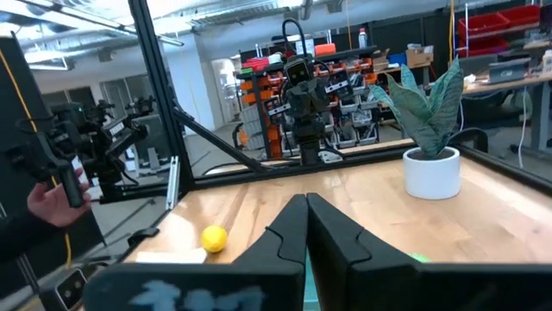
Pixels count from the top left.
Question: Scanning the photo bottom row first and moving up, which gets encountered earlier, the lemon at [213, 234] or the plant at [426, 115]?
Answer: the lemon

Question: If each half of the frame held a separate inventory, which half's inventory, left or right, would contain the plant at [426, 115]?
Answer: right

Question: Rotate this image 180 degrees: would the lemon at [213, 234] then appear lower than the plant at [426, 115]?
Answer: no

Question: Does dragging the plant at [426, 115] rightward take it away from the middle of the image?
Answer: yes

